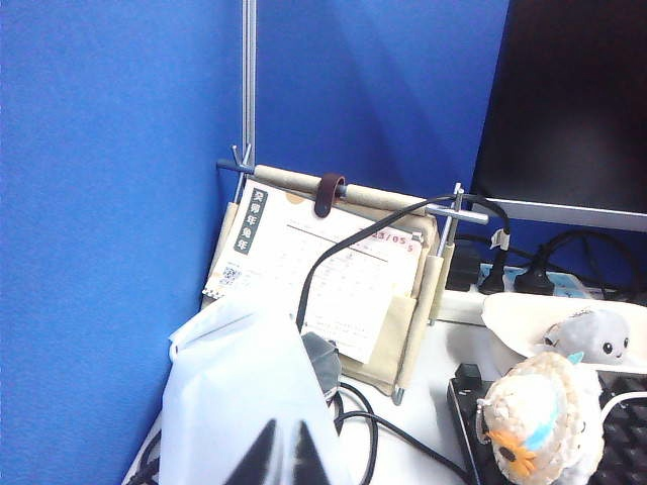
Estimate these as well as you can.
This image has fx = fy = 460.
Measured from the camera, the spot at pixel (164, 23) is 29.0 cm away.
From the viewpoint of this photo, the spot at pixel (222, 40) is 42.0 cm away.
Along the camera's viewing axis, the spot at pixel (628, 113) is 36.4 cm out.
